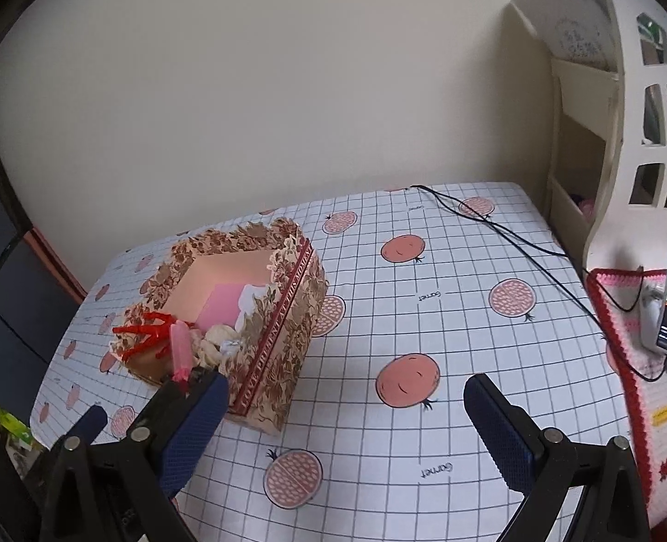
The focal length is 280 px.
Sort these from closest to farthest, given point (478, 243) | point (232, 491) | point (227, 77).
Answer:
point (232, 491) < point (478, 243) < point (227, 77)

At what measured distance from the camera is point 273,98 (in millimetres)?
495

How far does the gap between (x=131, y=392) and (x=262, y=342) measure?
329 millimetres

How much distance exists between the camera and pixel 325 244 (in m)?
0.49

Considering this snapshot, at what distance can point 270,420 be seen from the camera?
0.26 metres

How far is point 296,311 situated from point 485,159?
49.8cm

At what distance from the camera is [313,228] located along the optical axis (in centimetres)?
53.7

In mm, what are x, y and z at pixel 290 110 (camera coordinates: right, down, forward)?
(-90, -330, 511)

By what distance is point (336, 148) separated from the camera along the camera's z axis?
0.56 meters

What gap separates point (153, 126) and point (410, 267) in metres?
0.70

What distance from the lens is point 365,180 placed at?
23.58 inches

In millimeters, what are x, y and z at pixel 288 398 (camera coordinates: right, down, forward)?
(-52, 142, 292)

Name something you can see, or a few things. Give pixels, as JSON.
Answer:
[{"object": "white shelf", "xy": [616, 127]}, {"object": "crocheted mat", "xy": [639, 381]}, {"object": "black cable", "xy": [495, 227]}]

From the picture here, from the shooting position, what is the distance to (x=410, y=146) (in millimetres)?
526

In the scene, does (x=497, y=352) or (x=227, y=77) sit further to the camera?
(x=227, y=77)

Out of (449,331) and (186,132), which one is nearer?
(449,331)

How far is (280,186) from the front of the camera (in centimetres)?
64.1

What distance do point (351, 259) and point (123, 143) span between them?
742 mm
